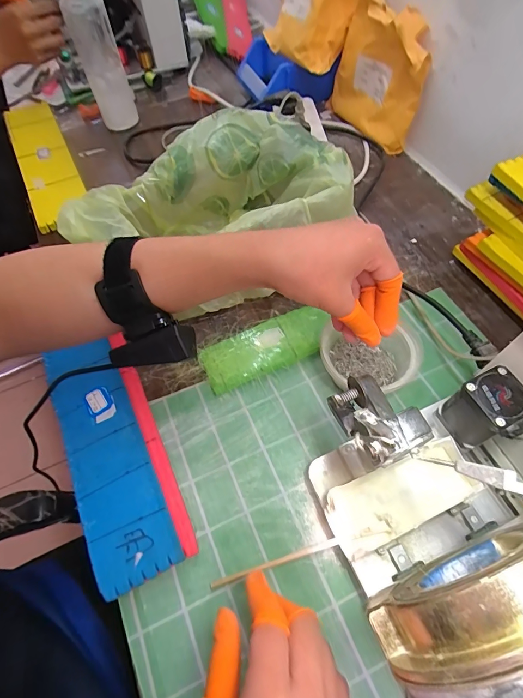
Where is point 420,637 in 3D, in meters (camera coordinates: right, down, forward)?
(0.074, 0.134, 0.171)

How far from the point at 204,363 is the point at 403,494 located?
24.1 centimetres

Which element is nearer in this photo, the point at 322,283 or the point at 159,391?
the point at 322,283

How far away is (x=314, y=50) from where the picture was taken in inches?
24.55

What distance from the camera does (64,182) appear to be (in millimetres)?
627

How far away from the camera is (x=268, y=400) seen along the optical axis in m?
0.403

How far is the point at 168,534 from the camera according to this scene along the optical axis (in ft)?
1.052

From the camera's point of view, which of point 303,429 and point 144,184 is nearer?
point 303,429

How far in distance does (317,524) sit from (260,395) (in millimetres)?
141

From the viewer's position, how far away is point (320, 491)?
331mm

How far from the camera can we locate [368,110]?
0.634m

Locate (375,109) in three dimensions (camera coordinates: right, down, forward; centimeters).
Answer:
(19.4, -40.7, 62.4)

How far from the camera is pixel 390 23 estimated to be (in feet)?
1.713

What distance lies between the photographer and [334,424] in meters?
0.385

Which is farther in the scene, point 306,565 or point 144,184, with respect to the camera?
point 144,184

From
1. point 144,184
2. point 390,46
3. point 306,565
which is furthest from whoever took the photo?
point 390,46

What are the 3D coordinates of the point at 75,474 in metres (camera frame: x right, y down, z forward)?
(-0.178, 0.120, 0.350)

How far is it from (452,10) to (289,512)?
2.133 feet

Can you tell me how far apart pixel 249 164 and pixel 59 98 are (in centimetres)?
71.1

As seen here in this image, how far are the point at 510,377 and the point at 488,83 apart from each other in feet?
1.363

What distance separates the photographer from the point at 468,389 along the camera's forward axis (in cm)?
28.3

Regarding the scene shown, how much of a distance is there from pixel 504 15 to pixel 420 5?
0.480 feet

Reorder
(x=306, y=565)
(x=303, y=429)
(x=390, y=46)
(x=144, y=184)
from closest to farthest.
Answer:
(x=306, y=565) < (x=303, y=429) < (x=144, y=184) < (x=390, y=46)
